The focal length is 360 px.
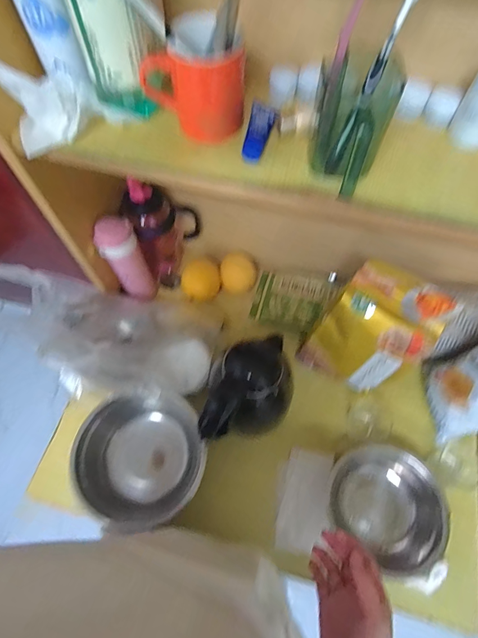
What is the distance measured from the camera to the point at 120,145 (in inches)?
17.20

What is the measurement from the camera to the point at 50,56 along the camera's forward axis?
0.412m

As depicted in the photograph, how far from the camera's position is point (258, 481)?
67.5 centimetres

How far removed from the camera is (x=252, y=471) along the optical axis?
68.2 centimetres

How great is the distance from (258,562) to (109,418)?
1.170 feet

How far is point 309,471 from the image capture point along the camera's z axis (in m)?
0.681

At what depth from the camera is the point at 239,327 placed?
2.688ft

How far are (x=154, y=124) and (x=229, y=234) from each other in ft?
1.540

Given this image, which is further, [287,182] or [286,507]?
[286,507]

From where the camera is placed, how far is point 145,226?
70.9 centimetres

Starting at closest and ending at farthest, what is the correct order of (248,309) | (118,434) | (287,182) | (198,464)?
(287,182)
(198,464)
(118,434)
(248,309)

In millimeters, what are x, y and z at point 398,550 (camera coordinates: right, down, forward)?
(266, 384, 591)

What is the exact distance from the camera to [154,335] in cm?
74.3

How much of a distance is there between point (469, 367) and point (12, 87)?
2.454 ft

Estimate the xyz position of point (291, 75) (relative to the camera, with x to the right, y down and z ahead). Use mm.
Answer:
(66, -307, 449)

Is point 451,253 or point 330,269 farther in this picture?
point 330,269

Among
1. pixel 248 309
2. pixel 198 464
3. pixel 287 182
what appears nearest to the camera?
pixel 287 182

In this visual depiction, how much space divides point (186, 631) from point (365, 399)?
548 mm

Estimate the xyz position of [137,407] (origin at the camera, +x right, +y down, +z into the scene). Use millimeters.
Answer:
(-195, 170, 683)

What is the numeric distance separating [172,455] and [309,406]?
0.913ft

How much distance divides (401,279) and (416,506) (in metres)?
0.393

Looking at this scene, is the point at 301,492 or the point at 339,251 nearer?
the point at 301,492

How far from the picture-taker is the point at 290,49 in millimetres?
447
